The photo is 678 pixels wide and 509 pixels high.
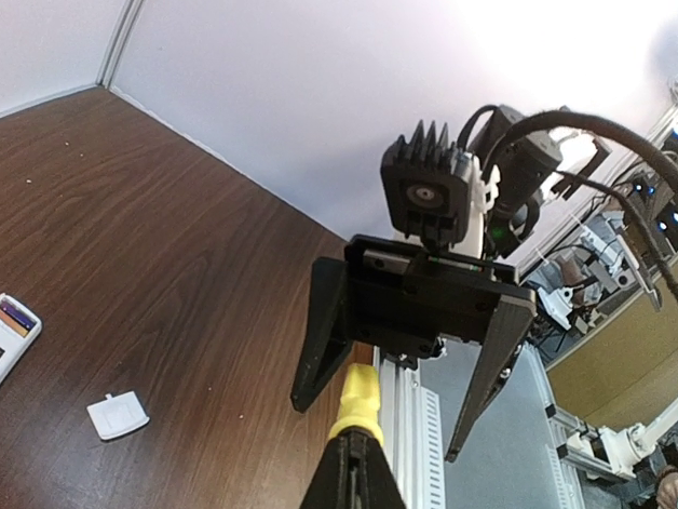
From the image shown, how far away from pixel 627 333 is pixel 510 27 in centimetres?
263.4

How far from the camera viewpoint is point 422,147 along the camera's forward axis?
5.13 inches

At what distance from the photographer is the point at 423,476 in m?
0.395

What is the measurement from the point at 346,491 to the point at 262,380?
33.7 centimetres

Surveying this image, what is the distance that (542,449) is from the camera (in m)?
0.582

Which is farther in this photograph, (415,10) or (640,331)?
(640,331)

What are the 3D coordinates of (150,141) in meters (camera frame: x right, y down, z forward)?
(-0.334, -0.202, 0.566)

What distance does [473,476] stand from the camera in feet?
1.439

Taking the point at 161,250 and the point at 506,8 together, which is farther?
the point at 506,8

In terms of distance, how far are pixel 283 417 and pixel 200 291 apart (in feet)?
0.585

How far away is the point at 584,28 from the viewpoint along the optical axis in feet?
1.575

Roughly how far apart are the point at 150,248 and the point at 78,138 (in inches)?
9.91

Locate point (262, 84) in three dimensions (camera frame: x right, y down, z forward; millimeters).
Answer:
(-145, -320, 628)

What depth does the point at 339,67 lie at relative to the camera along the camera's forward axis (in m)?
0.598

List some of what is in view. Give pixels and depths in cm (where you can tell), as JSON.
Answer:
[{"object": "white remote control", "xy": [10, 338]}, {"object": "coloured batteries", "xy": [15, 316]}, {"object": "yellow-handled screwdriver", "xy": [357, 397], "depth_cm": 13.4}]

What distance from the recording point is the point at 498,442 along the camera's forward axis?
20.72 inches

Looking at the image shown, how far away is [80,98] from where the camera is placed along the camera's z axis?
52.4cm

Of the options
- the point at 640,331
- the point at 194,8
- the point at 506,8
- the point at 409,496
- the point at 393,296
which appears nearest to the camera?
the point at 393,296
